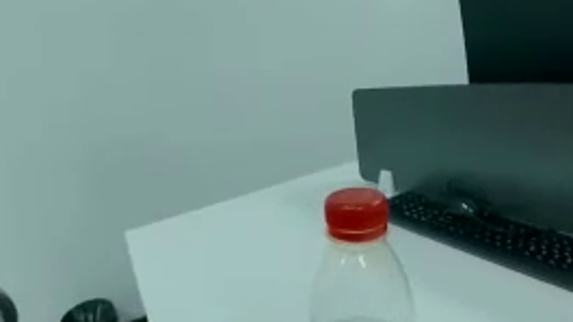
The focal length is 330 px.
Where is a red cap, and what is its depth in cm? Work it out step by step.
Pixel: (357, 212)
Edges: (325, 215), (388, 215)
Span in pixels = 388 − 325 = 63 px
Real span ≈ 3.1 cm
Depth = focal length × real span ÷ span in pixels = 330 × 3.1 ÷ 63 = 16.2 cm
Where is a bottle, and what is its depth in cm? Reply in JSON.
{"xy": [364, 297], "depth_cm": 15.5}
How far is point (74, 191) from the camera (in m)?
1.152
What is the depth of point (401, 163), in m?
0.734
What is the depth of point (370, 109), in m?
0.771
